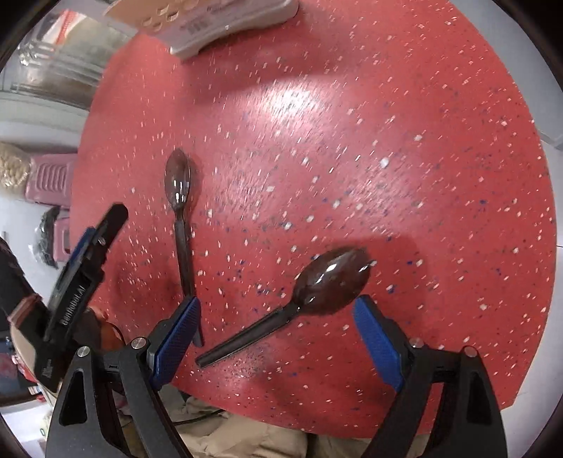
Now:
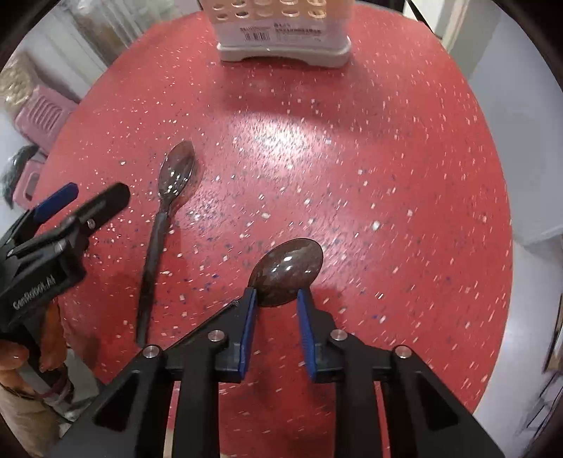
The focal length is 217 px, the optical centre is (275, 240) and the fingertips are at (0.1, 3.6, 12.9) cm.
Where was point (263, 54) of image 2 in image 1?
[214, 38]
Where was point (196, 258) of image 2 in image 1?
[221, 251]
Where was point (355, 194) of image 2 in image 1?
[352, 136]
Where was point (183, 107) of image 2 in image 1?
[164, 119]
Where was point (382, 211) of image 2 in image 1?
[386, 145]
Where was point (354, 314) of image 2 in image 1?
[387, 264]
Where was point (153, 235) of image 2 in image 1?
[178, 244]
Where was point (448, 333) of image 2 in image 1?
[496, 263]
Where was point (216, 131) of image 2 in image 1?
[200, 127]
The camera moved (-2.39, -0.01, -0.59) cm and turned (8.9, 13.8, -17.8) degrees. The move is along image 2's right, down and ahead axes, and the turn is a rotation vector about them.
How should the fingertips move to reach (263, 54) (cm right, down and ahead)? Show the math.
Match in image 1: (214, 38)
Lens distortion: too large to triangulate
Depth ≈ 17.5 cm
Right of the camera ≈ -1.3 cm
Down from the camera ≈ -20.8 cm
From the fingertips = (right, down, depth) - fingertips = (-1.3, -20.8, 17.5) - (0.1, 3.6, 12.9) = (-1.4, -24.4, 4.6) cm
Between the fingers? no
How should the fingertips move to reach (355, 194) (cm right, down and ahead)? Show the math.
Match in image 1: (352, 136)
Lens distortion: too large to triangulate
Depth ≈ 14.5 cm
Right of the camera ≈ 5.7 cm
Down from the camera ≈ -3.3 cm
From the fingertips = (right, down, depth) - fingertips = (5.7, -3.3, 14.5) - (0.1, 3.6, 12.9) = (5.6, -6.9, 1.6) cm
Between the fingers? no
